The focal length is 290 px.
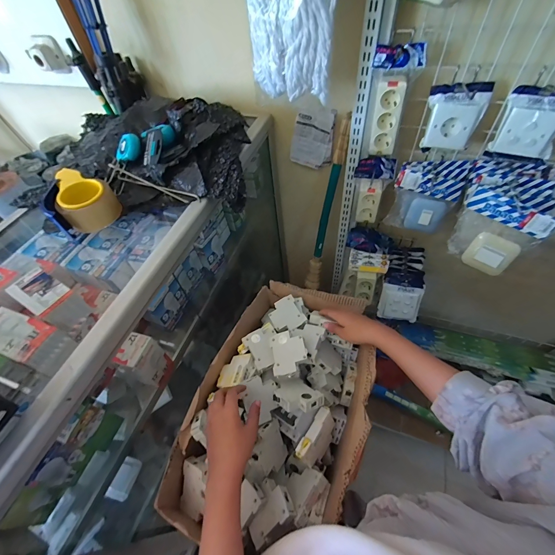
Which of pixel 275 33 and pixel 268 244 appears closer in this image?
pixel 275 33

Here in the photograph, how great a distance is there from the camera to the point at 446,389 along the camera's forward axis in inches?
14.97

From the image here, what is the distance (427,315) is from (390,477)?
682mm

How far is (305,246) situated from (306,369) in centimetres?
73.9

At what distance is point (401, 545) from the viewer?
0.225 metres

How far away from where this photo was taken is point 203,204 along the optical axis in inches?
22.53

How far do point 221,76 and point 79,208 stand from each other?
564 mm

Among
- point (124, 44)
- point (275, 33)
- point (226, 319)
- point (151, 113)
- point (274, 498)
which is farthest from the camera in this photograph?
point (226, 319)

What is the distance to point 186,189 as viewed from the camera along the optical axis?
583 millimetres

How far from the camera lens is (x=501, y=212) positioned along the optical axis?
1.863 feet

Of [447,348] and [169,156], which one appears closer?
[169,156]

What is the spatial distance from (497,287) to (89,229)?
134.0 cm

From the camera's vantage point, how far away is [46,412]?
352 millimetres

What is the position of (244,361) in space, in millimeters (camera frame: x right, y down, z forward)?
(-65, 164, 560)

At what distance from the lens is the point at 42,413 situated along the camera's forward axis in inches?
13.88

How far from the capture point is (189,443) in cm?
47.4

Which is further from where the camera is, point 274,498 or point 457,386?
point 274,498

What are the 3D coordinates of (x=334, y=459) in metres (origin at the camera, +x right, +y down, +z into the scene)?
(0.106, 0.340, 0.534)

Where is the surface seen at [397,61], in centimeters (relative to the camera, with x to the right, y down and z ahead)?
(24.5, -44.0, 58.4)

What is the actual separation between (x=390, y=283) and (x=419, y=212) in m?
0.226

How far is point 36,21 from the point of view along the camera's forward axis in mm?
1218

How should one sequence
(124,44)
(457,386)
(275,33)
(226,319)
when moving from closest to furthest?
(457,386), (275,33), (124,44), (226,319)

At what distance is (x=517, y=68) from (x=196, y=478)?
0.971m
